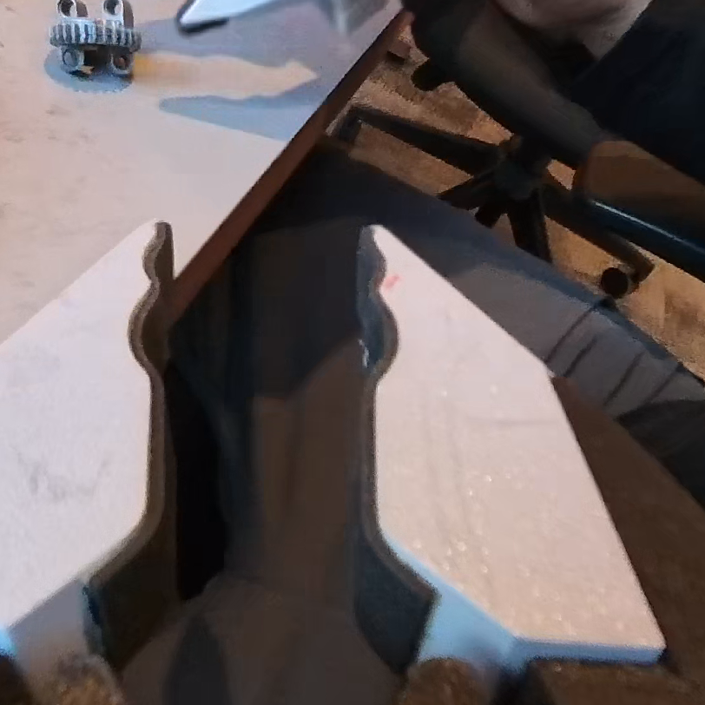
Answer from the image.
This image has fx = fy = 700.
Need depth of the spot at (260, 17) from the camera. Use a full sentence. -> Looking through the camera, the spot at (260, 17) is about 277 mm away.
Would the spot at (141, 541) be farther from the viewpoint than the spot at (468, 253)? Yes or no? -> no
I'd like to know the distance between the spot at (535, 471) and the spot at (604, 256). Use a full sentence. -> In the real scene, the spot at (535, 471) and the spot at (604, 256) are separated by 1513 mm, point to point.
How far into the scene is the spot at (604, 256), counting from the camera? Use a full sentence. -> The range from the camera to the spot at (604, 256) is 1501 mm.
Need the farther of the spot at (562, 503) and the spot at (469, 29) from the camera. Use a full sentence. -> Of the spot at (562, 503) and the spot at (469, 29), the one farther from the camera is the spot at (469, 29).
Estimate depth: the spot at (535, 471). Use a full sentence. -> The spot at (535, 471) has a depth from the camera of 84 mm.
